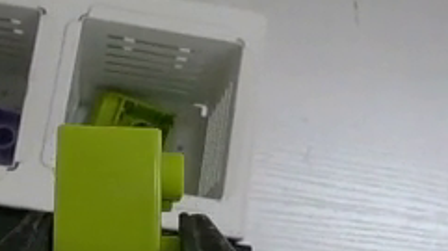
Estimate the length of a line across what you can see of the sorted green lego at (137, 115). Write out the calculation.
Actual size ≈ 4.5 cm
Edges: (95, 105), (173, 125)
Size in the image = √((173 - 95)² + (125 - 105)²) = 81 px
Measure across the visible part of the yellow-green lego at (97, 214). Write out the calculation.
Actual size ≈ 1.8 cm
Edges: (54, 213), (158, 217)
Size in the image = √((158 - 54)² + (217 - 213)²) = 104 px
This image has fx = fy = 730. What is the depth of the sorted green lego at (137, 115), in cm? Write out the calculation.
Depth = focal length × actual size / size in the image = 730 × 4.5 / 81 = 40.6 cm
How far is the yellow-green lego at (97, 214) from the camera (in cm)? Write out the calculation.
Depth = focal length × actual size / size in the image = 730 × 1.8 / 104 = 12.6 cm
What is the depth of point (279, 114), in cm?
46.5
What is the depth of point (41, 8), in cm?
33.1
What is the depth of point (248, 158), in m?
0.323
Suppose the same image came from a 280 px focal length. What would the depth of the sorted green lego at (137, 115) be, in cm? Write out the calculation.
Depth = focal length × actual size / size in the image = 280 × 4.5 / 81 = 15.6 cm
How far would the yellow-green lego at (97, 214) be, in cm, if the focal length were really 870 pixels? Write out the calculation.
Depth = focal length × actual size / size in the image = 870 × 1.8 / 104 = 15.1 cm
